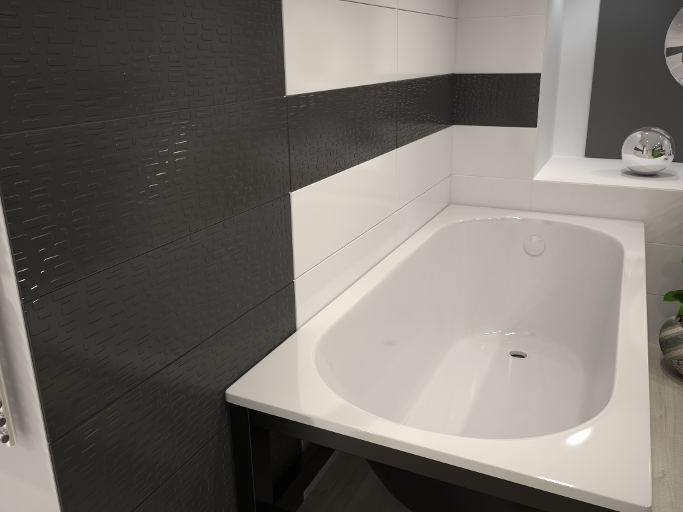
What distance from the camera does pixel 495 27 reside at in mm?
3068

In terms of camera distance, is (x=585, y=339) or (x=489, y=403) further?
(x=585, y=339)

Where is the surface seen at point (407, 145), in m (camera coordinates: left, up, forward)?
(-0.30, 0.41, 2.66)

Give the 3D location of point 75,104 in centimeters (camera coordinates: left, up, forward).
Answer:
(47, 23, 105)

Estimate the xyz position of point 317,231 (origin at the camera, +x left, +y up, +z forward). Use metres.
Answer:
(0.08, 0.02, 1.95)

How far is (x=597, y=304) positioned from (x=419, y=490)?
1.61 m

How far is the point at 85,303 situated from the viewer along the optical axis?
1117 millimetres

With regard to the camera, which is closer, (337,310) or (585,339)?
(337,310)

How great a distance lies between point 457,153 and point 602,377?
1.65 meters

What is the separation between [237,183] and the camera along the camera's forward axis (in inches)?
59.6

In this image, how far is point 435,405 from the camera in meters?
2.58

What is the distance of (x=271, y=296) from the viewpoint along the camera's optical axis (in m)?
1.73

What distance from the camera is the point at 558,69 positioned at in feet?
12.1

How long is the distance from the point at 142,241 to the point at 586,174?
9.06 ft

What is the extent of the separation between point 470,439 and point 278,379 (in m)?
0.54

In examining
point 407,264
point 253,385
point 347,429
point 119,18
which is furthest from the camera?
point 407,264

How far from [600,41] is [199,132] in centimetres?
309

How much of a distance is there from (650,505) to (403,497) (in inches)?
32.6

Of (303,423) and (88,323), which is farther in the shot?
(303,423)

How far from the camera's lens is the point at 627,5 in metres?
3.49

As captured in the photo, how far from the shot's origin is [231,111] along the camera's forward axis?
146cm

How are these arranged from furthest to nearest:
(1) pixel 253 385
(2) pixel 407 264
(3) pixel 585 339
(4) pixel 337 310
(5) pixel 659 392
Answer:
(3) pixel 585 339 > (5) pixel 659 392 > (2) pixel 407 264 > (4) pixel 337 310 > (1) pixel 253 385

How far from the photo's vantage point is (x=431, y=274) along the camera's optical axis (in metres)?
2.85
